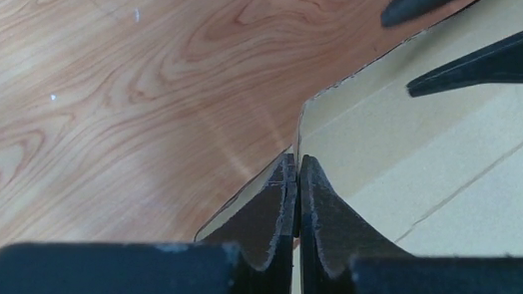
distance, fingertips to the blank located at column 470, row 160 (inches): 7.2
